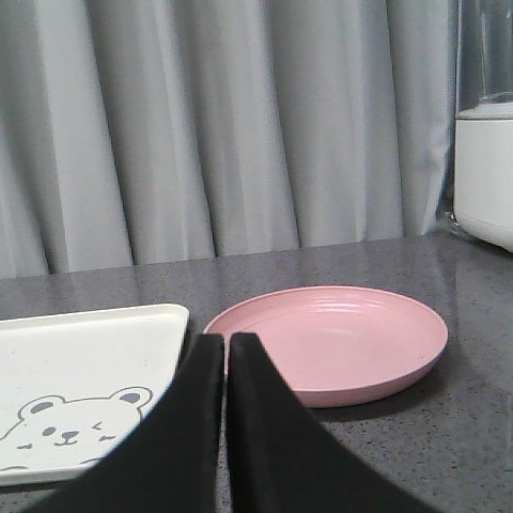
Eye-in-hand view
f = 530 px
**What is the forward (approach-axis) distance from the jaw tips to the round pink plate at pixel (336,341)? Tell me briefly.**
Still 30 cm.

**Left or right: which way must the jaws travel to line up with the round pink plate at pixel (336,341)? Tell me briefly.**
Easy: right.

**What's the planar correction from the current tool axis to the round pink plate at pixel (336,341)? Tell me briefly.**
You'd move 10 cm right and 18 cm down.

